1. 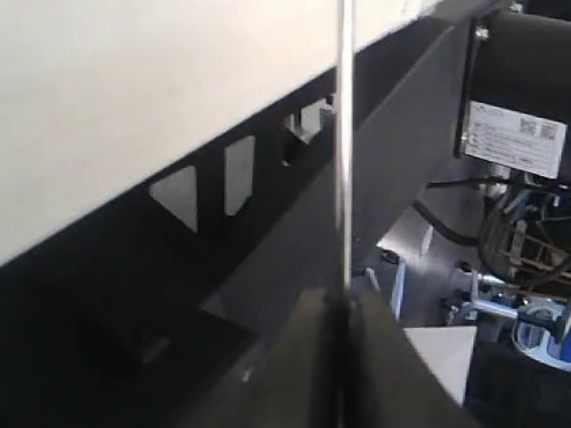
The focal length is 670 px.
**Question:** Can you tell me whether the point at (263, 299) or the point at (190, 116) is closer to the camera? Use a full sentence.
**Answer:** Of the point at (263, 299) and the point at (190, 116), the lower depth value goes to the point at (190, 116).

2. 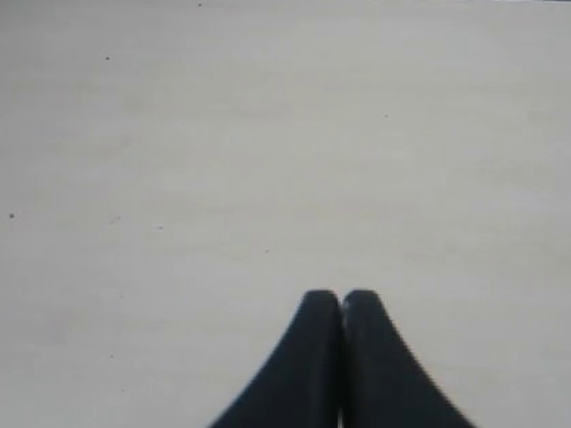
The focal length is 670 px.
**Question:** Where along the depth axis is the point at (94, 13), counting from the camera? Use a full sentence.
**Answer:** The distance from the camera to the point at (94, 13) comes out to 0.621 m.

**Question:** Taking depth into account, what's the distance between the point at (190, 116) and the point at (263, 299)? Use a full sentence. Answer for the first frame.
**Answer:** The straight-line distance between the point at (190, 116) and the point at (263, 299) is 0.223 m.

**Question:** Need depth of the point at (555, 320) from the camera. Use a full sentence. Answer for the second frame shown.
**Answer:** Measured from the camera, the point at (555, 320) is 0.329 m away.

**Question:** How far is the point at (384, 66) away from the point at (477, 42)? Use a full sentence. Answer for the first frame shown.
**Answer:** The distance separating the point at (384, 66) and the point at (477, 42) is roughly 0.070 m.

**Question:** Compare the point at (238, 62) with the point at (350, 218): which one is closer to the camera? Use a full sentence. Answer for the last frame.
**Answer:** Between the point at (238, 62) and the point at (350, 218), the lens is nearest to the point at (350, 218).

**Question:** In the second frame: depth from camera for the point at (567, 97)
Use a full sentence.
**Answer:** As far as I can tell, the point at (567, 97) is 0.481 m from the camera.

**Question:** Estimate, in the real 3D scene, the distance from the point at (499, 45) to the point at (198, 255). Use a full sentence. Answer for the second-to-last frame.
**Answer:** Measured point to point, the point at (499, 45) and the point at (198, 255) are 0.227 m apart.

